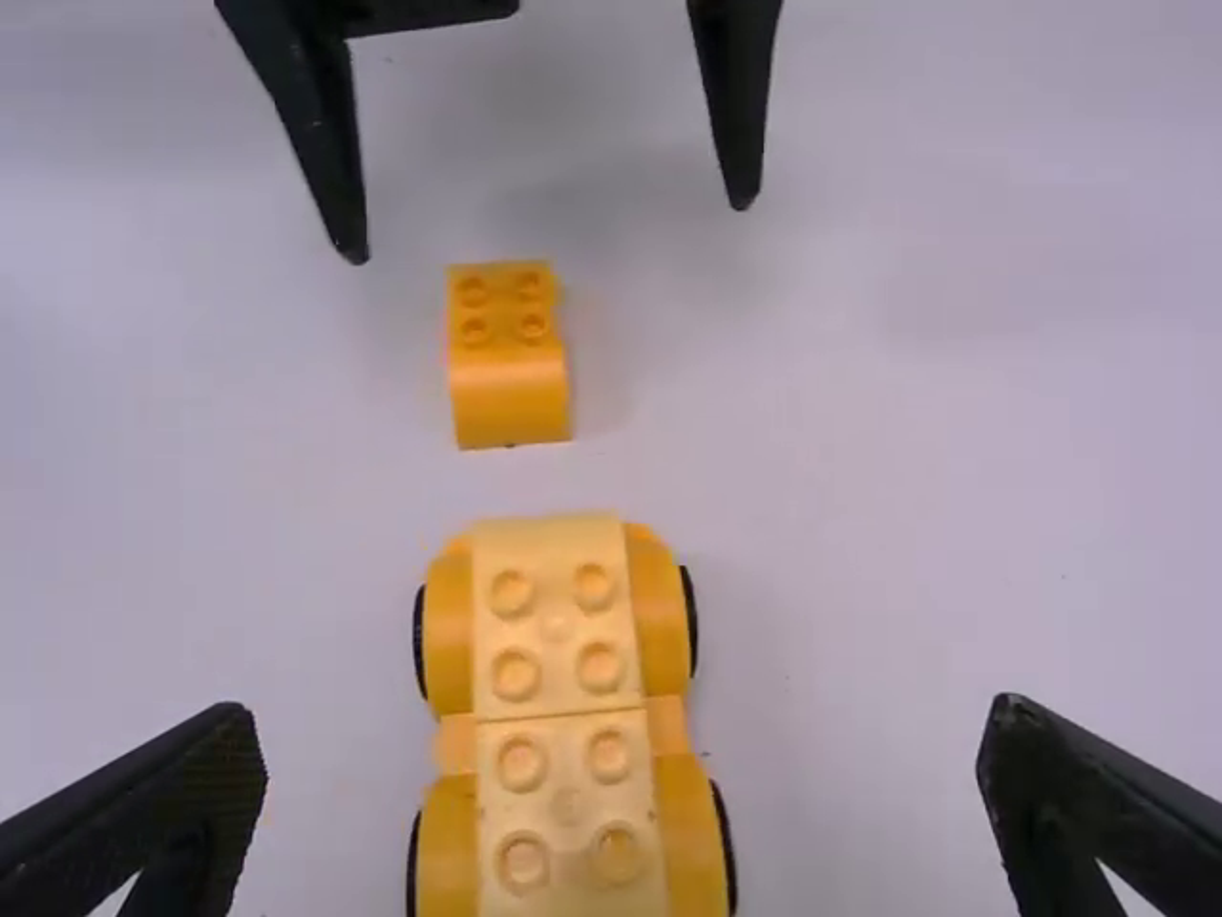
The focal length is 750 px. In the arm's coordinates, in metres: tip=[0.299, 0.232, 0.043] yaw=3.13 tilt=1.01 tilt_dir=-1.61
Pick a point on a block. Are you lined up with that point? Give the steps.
Block: at (510, 365)
Where the gripper would land, going straight down: (609, 795)
Error right in the picture ≈ -0.026 m
Error up in the picture ≈ 0.110 m
Picture right, in the arm's axes = (cos(yaw), sin(yaw)) = (cos(3.13), sin(3.13)) = (-1.000, 0.012)
Picture up, in the arm's axes = (-sin(yaw), cos(yaw)) = (-0.012, -1.000)
Move = error right · picture right + error up · picture up = -0.026 · (-1.000, 0.012) + 0.110 · (-0.012, -1.000) = (0.025, -0.110) m
New position = tip + move = (0.299, 0.232) + (0.025, -0.110) = (0.324, 0.122) m
Length of the move = √(0.025² + (-0.110)²) = 0.113 m
Lined up (within 0.02 m)? 0.113 ≥ 0.02, so no
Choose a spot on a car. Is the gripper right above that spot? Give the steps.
Car: at (564, 726)
Where the gripper would land, going straight down: (609, 795)
Error right in the picture ≈ -0.008 m
Error up in the picture ≈ 0.012 m
Picture right, in the arm's axes = (cos(yaw), sin(yaw)) = (cos(3.13), sin(3.13)) = (-1.000, 0.012)
Picture up, in the arm's axes = (-sin(yaw), cos(yaw)) = (-0.012, -1.000)
Move = error right · picture right + error up · picture up = -0.008 · (-1.000, 0.012) + 0.012 · (-0.012, -1.000) = (0.008, -0.012) m
New position = tip + move = (0.299, 0.232) + (0.008, -0.012) = (0.307, 0.220) m
Length of the move = √(0.008² + (-0.012)²) = 0.014 m
Lined up (within 0.02 m)? 0.014 < 0.02, so yes
